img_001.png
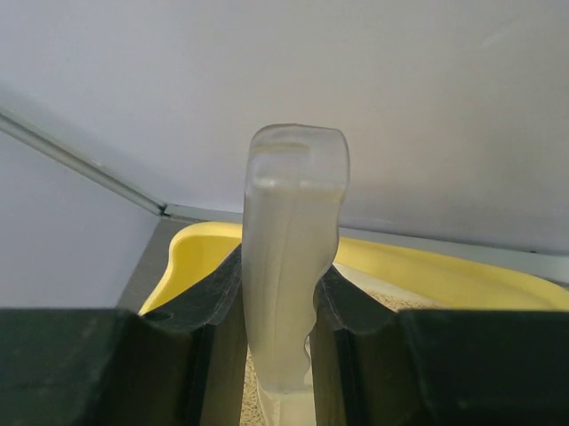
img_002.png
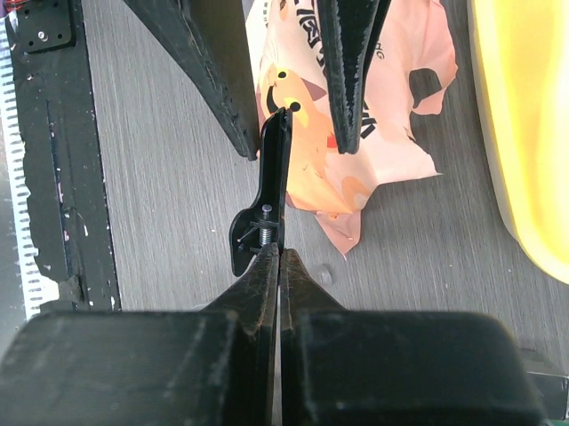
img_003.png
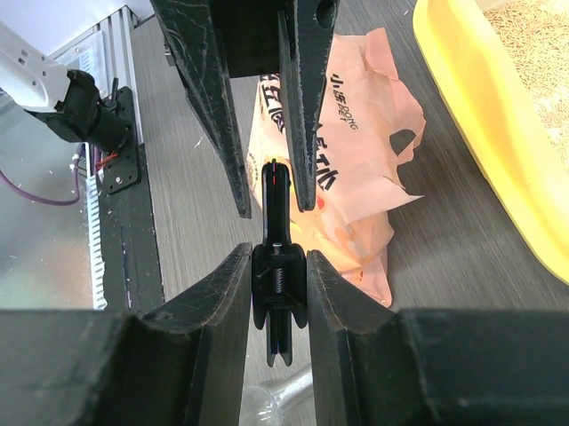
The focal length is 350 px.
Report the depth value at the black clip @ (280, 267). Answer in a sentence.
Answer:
I'd say 14.8 centimetres.
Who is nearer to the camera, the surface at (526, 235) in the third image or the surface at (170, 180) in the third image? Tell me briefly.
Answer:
Going with the surface at (526, 235) in the third image.
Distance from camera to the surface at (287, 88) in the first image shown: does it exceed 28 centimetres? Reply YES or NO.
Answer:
NO.
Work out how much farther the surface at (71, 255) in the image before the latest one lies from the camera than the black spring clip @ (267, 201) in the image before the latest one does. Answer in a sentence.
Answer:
The surface at (71, 255) in the image before the latest one is 27.6 centimetres farther back.
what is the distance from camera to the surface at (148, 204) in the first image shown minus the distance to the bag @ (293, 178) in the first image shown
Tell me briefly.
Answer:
63.2 centimetres.
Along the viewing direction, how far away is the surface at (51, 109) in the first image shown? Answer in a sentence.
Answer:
I'd estimate 45.3 centimetres.
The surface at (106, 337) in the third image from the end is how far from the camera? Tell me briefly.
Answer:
Maybe 3.4 centimetres.
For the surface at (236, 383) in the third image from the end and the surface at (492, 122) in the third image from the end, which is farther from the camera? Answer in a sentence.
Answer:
The surface at (492, 122) in the third image from the end is the farther one.
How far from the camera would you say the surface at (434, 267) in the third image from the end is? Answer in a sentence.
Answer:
Its depth is about 21.9 centimetres.
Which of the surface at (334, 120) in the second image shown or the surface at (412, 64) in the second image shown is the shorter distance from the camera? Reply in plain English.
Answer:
Looks like the surface at (334, 120) in the second image shown.
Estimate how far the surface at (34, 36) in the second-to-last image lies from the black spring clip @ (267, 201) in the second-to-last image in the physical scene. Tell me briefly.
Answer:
About 46.4 centimetres.
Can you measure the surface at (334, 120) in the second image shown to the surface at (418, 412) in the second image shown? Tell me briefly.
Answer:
Close to 10.3 centimetres.
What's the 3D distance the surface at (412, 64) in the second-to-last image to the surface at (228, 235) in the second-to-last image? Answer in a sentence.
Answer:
They're about 25.3 centimetres apart.
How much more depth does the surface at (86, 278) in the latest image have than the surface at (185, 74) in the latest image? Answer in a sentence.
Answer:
That's about 41.3 centimetres.
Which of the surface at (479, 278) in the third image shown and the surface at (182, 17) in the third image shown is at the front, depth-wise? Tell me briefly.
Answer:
The surface at (182, 17) in the third image shown.
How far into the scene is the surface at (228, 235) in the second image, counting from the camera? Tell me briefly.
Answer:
Close to 39.8 centimetres.
